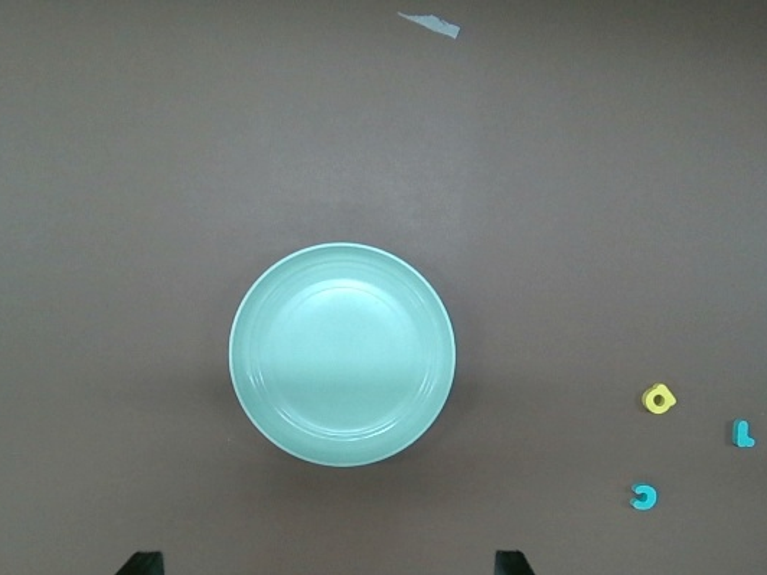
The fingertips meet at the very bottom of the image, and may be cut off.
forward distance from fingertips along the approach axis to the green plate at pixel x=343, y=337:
0.35m
